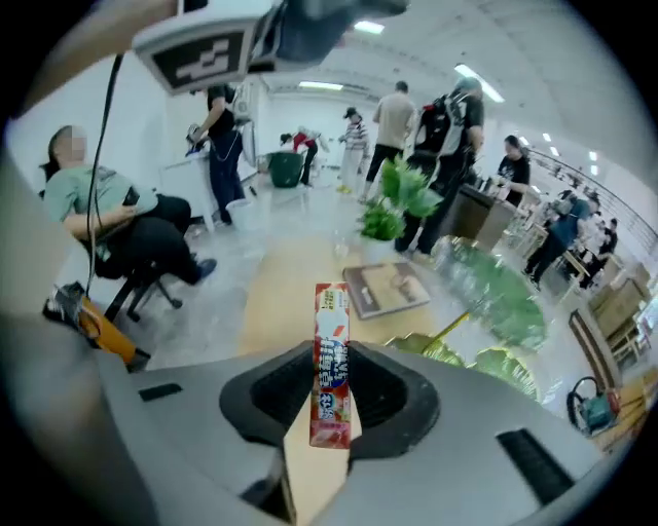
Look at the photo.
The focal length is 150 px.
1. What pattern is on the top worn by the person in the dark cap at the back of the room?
The top has horizontal stripes.
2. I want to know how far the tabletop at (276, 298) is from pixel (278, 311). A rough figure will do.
About 0.04 meters
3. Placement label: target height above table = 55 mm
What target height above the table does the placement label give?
The label gives a target height of 55 mm above the table.
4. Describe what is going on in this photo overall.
A gripper holds a narrow, mostly red package above a light wooden surface with a green plant, a flat book-like item and shiny green dishes. Behind it is a bright, white-walled room where many people are standing or working, and one person sits in a chair on the left.
